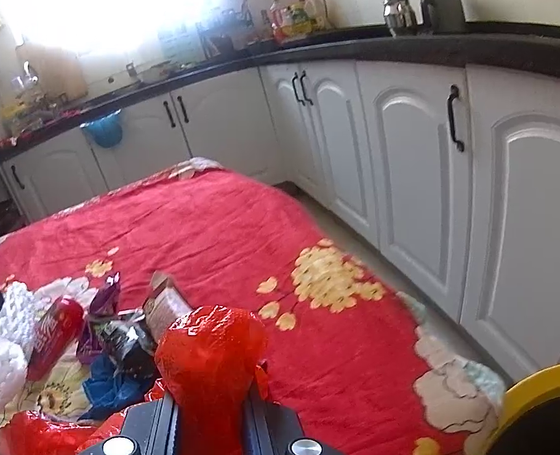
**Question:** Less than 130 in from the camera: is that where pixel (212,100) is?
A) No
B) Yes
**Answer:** B

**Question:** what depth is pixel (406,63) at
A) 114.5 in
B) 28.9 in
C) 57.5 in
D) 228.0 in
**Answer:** B

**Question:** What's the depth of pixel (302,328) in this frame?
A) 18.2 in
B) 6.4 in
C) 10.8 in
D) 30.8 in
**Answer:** C

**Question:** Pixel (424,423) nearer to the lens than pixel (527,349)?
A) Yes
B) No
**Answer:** A

